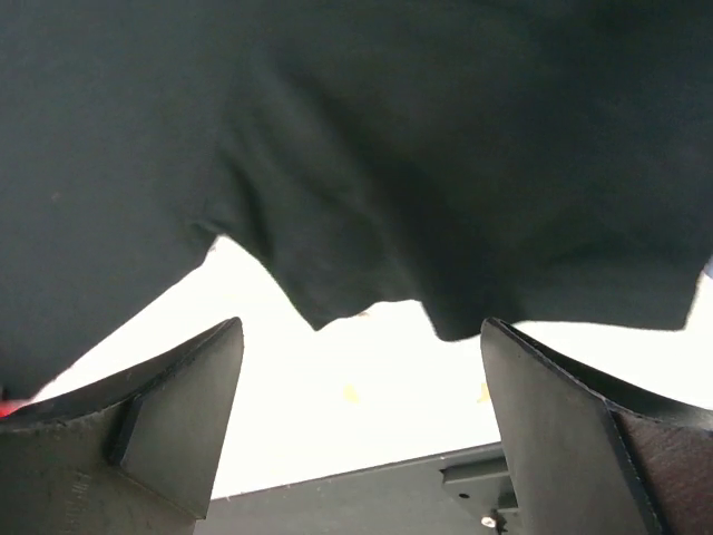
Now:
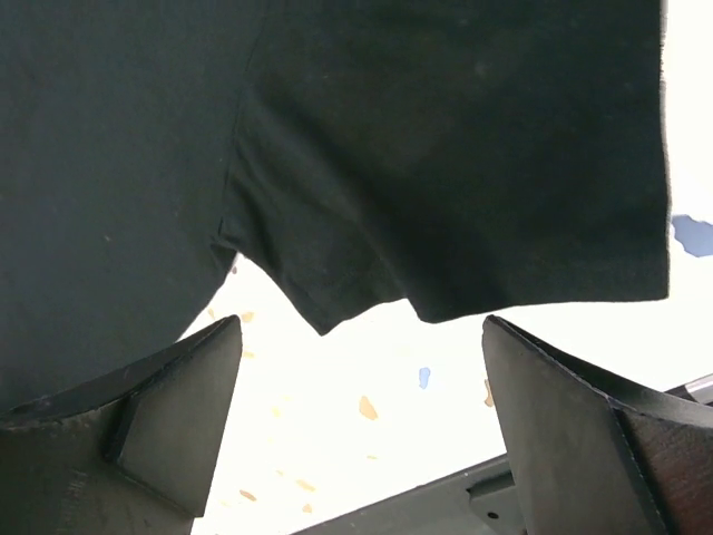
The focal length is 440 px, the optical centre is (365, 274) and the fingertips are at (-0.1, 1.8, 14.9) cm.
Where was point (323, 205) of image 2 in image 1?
[331, 196]
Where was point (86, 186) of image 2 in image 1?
[28, 134]
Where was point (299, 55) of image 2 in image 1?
[325, 15]
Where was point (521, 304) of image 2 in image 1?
[536, 320]
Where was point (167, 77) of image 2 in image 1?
[145, 16]
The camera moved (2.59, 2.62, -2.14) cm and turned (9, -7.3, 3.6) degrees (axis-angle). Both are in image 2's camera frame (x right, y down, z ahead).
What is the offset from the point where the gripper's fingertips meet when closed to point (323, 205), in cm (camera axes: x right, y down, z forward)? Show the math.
Same point in image 1: (331, 196)
Lens distortion: small
Corrected for the turn = (331, 196) rotated by (-9, 7.3, -3.6) degrees = (385, 267)
Disparity in x = 385 - 323 = 62 px
Pixels from centre = 385 - 365 = 20 px
Depth = (focal length × move right - pixels from centre × move ahead) / disparity = (440 × 2.59 - 20 × (-2.14)) / 62 = (1139.6 - (-42.8)) / 62 = 1182.4 / 62 = 19.1 cm
Right of the camera = (x - centre x) × depth / focal length = (323 - 365) × 19.1 / 440 = -1.8 cm
Down from the camera = (y - centre y) × depth / focal length = (205 - 274) × 19.1 / 440 = -3.0 cm
Offset = (right, down, depth) - fingertips = (-1.8, -3.0, 19.1) - (-0.1, 1.8, 14.9) = (-1.7, -4.8, 4.2) cm
Is that point where the fingertips would close? no
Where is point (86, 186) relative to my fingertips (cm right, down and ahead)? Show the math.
Same point in image 1: (28, 134)
Lens distortion: small
Corrected for the turn = (28, 134) rotated by (-9, 7.3, -3.6) degrees = (113, 232)
Disparity in y = 232 - 186 = 46 px
Pixels from centre = 232 - 274 = -42 px
Depth = (focal length × move down - pixels from centre × move ahead) / disparity = (440 × 2.62 - (-42) × (-2.14)) / 46 = (1152.8 - 89.88) / 46 = 1062.92 / 46 = 23.1 cm
Right of the camera ≈ -14.9 cm
Down from the camera ≈ -4.7 cm
Offset = (right, down, depth) - fingertips = (-14.9, -4.7, 23.1) - (-0.1, 1.8, 14.9) = (-14.8, -6.5, 8.2) cm
Is that point where the fingertips would close? no
